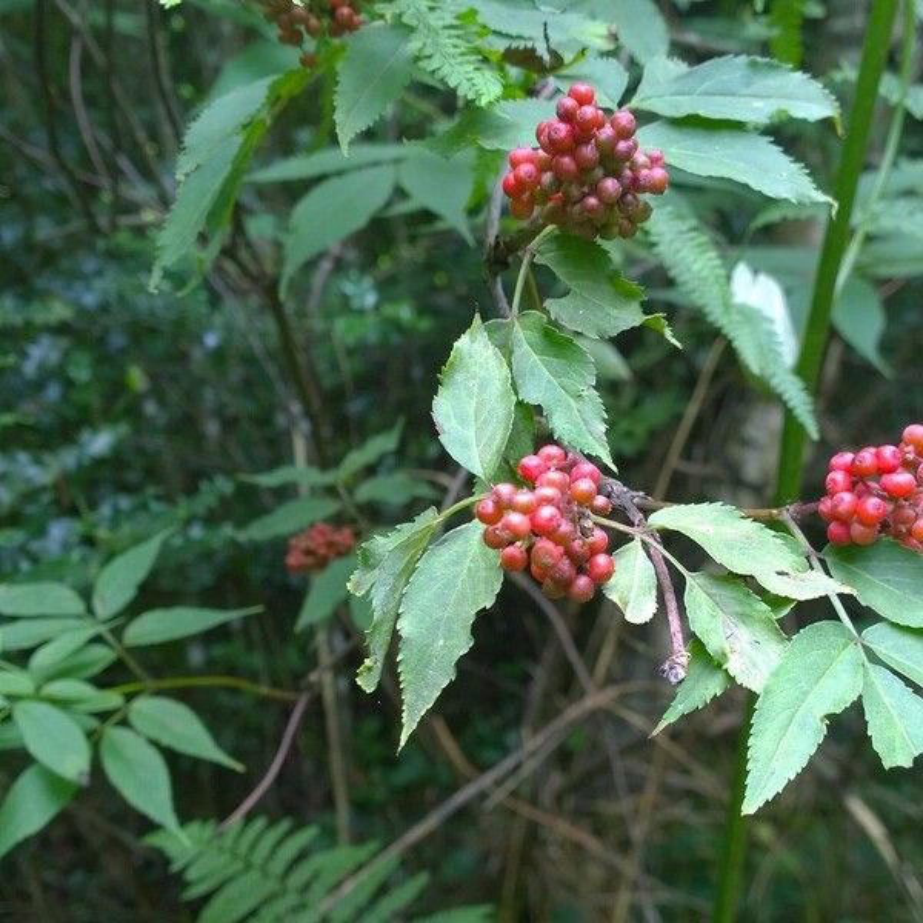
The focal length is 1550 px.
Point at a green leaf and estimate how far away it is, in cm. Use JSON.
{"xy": [442, 616], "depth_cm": 48.1}
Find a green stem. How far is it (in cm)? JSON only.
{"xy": [813, 369], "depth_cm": 71.1}
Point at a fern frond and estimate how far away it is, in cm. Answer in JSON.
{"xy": [722, 309], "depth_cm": 69.2}
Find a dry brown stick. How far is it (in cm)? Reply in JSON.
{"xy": [473, 791], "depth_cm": 98.7}
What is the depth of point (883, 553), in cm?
51.0
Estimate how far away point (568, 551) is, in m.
0.480
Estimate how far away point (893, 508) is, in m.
0.503
